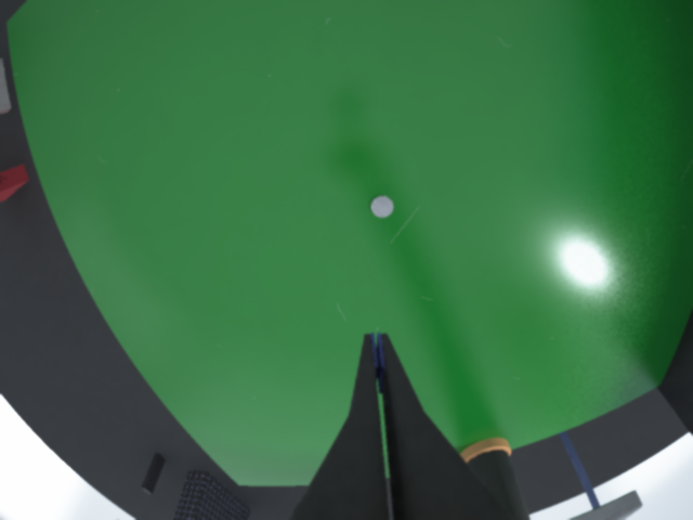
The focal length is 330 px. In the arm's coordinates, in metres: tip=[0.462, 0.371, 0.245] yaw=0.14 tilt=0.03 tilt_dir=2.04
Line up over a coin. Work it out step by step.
Coin: pixel (382, 206)
Spot straight below the gripper: (359, 200)
Offset right in the picture ≈ 0.021 m
Offset up in the picture ≈ -0.005 m
Picture right, in the arm's axes = (cos(yaw), sin(yaw)) = (cos(0.14), sin(0.14)) = (0.990, 0.140)
Picture up, in the arm's axes = (-sin(yaw), cos(yaw)) = (-0.140, 0.990)
Move = offset right × picture right + offset up × picture up = 0.021 × (0.990, 0.140) + (-0.005) × (-0.140, 0.990) = (0.021, -0.002) m
New position = tip + move = (0.462, 0.371) + (0.021, -0.002) = (0.483, 0.369) m
Length of the move = √(0.021² + (-0.002)²) = 0.021 m
Lined up to begin with (within 0.02 m)? 0.021 ≥ 0.02, so no
